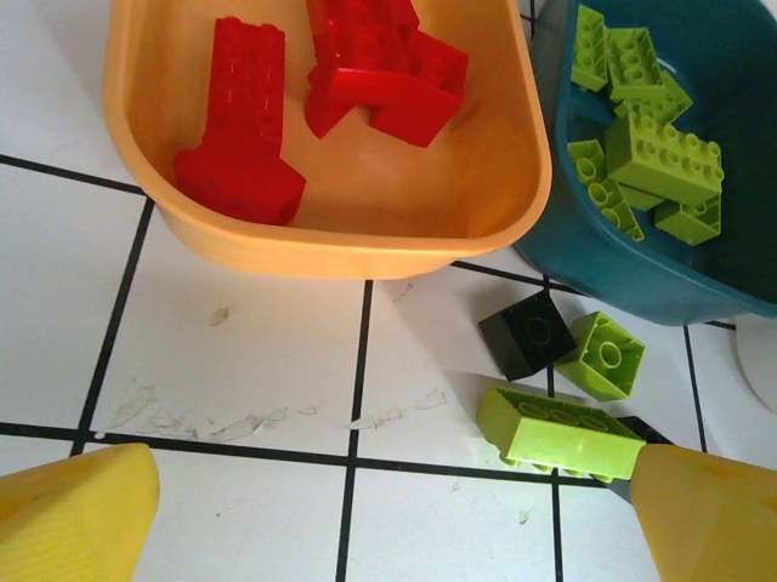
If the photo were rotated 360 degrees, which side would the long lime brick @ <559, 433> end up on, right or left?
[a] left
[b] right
[b]
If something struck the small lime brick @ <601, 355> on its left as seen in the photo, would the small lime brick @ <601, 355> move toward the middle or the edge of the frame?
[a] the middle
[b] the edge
[b]
